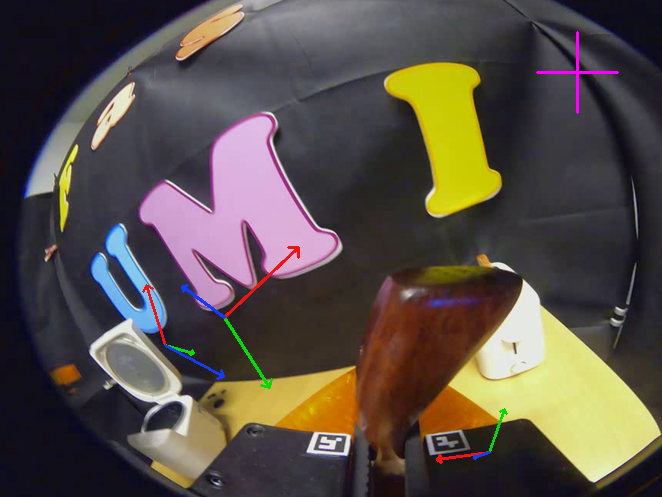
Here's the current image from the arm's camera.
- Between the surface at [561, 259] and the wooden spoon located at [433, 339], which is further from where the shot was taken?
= surface at [561, 259]
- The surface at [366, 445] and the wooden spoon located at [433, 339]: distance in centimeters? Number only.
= 6.1
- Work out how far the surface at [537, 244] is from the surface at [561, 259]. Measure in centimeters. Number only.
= 6.9
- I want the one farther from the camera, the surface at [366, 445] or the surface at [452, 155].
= surface at [452, 155]
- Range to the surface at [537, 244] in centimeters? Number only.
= 36.5
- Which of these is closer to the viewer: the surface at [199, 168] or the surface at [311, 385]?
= surface at [199, 168]
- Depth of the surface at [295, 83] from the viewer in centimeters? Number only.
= 30.1
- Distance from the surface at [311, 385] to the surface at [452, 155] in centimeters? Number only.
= 66.5
